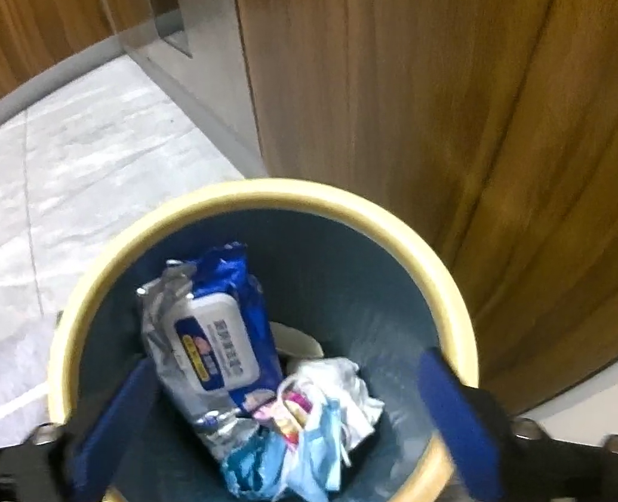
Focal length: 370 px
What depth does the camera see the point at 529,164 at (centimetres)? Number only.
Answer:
16.5
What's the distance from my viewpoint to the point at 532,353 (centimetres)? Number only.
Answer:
22.8
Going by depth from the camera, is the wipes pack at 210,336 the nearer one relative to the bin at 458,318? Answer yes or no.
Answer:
no
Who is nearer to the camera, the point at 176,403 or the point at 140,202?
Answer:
point at 176,403
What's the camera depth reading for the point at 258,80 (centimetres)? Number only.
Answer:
38.3
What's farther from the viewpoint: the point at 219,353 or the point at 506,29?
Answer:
point at 219,353
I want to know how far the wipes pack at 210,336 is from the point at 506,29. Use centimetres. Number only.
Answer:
28.8
